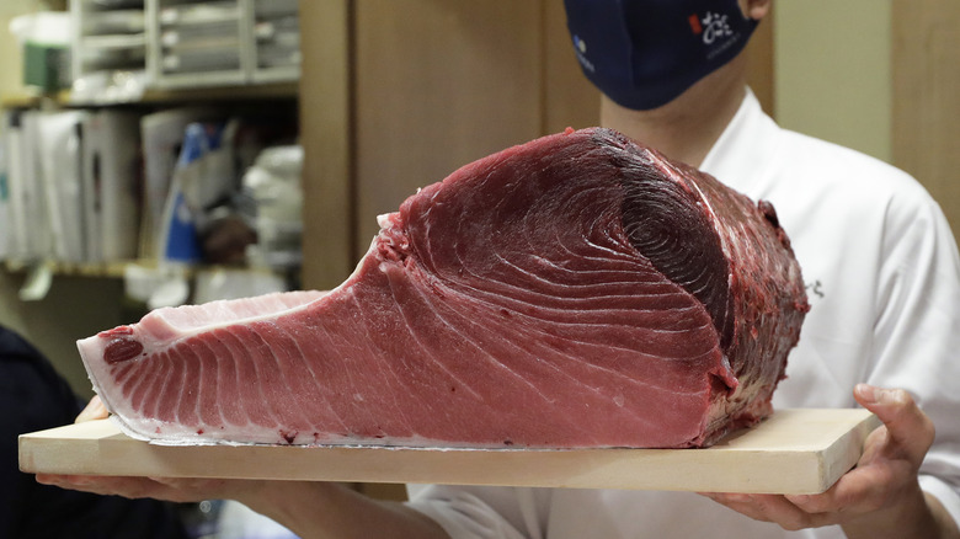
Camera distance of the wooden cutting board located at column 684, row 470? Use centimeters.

104.5 centimeters

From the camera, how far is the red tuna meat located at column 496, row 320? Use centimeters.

110.3 centimeters

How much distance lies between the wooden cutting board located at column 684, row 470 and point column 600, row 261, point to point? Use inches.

5.9 inches

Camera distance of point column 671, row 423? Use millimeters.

1066 millimeters

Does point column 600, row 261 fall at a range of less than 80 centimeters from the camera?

No

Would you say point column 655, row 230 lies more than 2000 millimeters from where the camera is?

No

